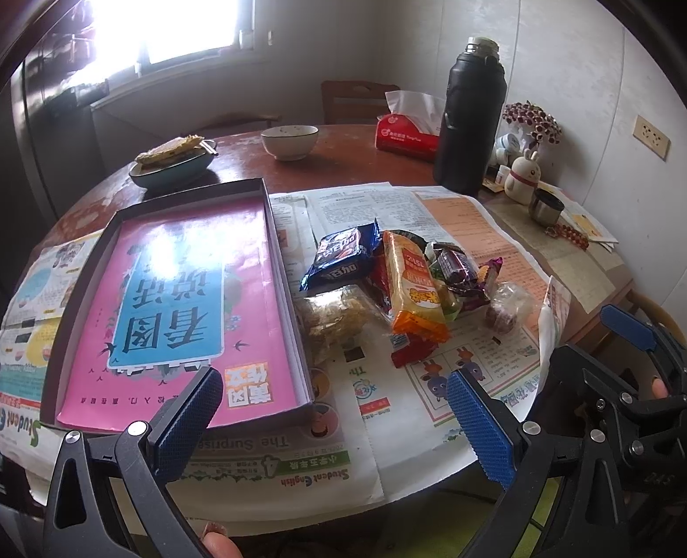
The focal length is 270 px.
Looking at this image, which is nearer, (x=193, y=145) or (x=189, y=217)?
(x=189, y=217)

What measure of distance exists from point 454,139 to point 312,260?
0.329m

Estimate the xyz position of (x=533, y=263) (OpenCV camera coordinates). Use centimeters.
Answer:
(26.5, -2.5, 31.0)

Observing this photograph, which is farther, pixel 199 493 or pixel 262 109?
pixel 262 109

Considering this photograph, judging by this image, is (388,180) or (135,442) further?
(388,180)

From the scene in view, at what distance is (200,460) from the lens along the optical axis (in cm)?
13.0

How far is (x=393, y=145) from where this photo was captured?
55.2cm

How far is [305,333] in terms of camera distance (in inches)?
7.71

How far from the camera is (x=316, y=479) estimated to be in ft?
0.435

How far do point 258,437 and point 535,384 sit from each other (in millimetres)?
229

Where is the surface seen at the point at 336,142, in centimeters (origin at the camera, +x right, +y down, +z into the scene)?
(-1.6, -33.6, 60.5)

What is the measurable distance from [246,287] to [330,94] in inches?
47.34

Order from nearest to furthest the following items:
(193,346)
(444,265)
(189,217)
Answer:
(193,346)
(444,265)
(189,217)

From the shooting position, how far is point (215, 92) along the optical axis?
0.978 meters

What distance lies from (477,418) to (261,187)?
13.63 inches

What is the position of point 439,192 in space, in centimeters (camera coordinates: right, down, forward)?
(16.4, -15.0, 42.9)

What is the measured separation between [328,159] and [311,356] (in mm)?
433

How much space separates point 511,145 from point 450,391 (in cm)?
63.4

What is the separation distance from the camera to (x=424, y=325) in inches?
6.95

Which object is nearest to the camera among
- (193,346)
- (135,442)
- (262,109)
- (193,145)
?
(135,442)

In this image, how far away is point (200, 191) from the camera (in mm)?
315

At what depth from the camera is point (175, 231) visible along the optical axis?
28.6cm

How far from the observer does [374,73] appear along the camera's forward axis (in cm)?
121.2
